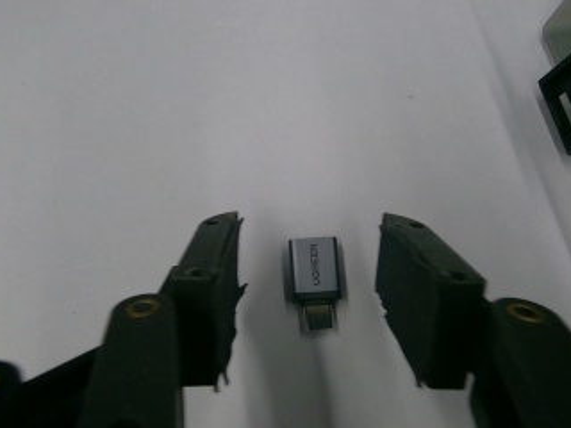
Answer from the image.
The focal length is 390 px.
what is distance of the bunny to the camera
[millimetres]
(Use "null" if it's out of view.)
null
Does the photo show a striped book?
no
Between the surface at column 484, row 147 and the surface at column 566, row 282, what's the distance? [millimetres]
48 millimetres
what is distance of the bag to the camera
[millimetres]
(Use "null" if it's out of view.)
null
Locate a small grey adapter with one point. (Use "null" if it's out of view.)
column 316, row 271
